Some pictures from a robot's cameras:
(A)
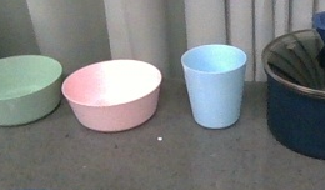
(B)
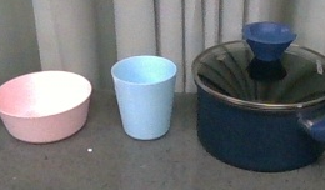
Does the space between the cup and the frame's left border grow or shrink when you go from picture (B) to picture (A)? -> Grow.
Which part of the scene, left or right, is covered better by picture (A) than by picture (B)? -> Left.
